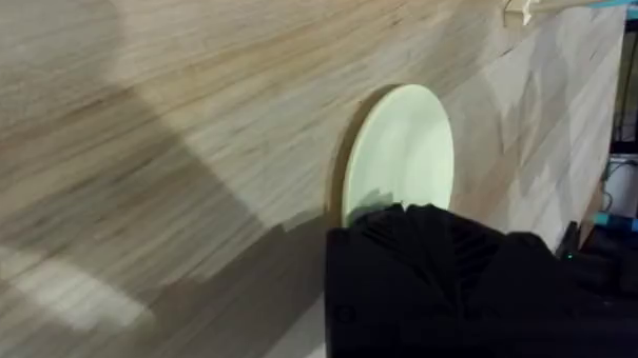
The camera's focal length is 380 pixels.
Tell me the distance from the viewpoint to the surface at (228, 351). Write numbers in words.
fifteen centimetres

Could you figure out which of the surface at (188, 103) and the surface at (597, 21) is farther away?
the surface at (597, 21)

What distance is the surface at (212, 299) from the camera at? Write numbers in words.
fourteen centimetres

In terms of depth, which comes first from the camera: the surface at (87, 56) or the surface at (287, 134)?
the surface at (87, 56)

